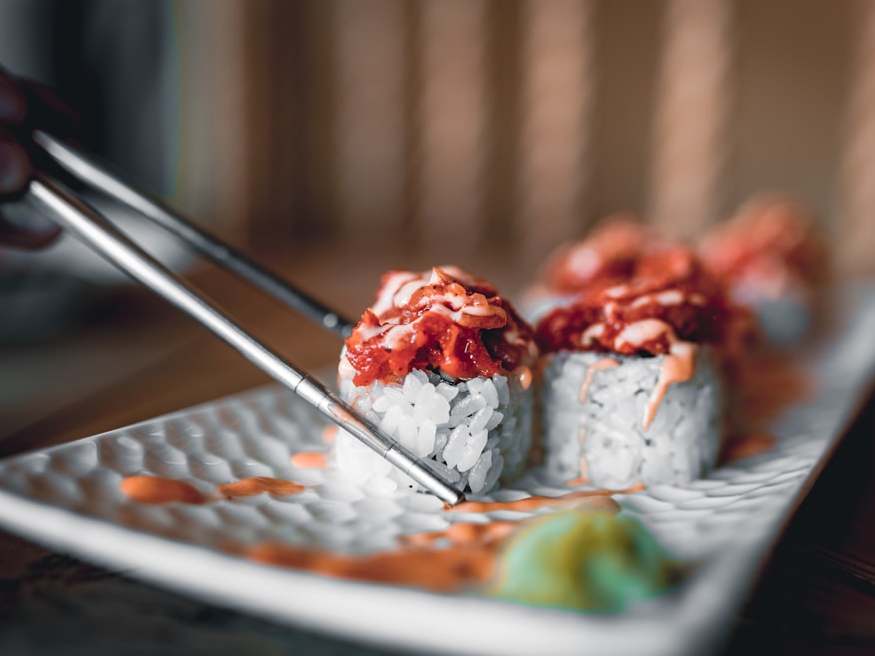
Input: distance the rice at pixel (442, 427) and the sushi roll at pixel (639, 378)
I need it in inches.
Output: 2.0 in
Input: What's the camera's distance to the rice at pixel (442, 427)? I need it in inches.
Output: 9.0 in
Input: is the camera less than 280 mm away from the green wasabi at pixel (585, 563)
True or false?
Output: True
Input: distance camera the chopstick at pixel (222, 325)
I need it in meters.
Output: 0.217 m
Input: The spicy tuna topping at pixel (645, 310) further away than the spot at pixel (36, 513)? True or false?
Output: True
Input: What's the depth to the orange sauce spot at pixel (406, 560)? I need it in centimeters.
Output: 18.9 cm
